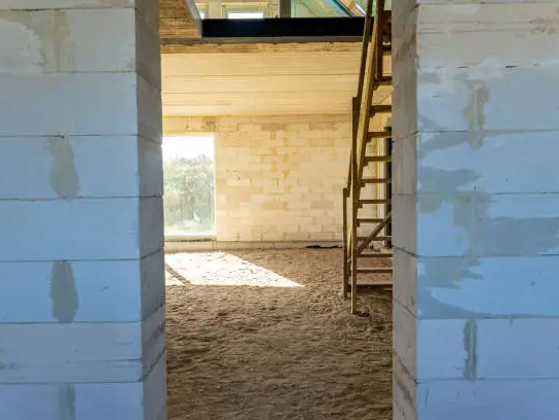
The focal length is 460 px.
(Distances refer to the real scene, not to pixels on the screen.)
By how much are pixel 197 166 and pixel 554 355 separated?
936 cm

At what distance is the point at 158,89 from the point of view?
2026mm

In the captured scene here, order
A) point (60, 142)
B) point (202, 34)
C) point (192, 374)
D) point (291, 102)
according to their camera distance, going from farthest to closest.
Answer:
point (291, 102)
point (202, 34)
point (192, 374)
point (60, 142)

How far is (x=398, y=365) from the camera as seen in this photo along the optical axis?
2.02m

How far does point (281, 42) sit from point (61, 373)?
12.2 feet

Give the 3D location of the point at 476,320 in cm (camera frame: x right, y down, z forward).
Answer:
(76, 42, 177)

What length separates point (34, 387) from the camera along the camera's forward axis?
177 cm

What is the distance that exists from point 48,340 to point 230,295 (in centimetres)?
417

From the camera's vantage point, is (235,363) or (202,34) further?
(202,34)

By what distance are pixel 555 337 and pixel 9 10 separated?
95.6 inches

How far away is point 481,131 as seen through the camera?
1741 mm

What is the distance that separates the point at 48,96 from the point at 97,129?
0.22 m

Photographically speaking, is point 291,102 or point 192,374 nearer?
point 192,374

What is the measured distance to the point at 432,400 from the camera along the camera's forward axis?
178 centimetres

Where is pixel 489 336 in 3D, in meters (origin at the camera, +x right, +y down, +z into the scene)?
(0.81, 0.49, 1.78)

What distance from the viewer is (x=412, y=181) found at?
70.3 inches

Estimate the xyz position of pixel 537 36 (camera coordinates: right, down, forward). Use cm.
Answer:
(98, -65, 174)

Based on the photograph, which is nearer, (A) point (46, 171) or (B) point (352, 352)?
(A) point (46, 171)

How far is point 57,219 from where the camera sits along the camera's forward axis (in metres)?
1.74

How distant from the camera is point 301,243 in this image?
10.2 m

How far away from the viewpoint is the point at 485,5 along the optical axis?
1732 millimetres

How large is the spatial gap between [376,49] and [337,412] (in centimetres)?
291

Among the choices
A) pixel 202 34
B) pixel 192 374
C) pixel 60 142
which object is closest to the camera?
pixel 60 142
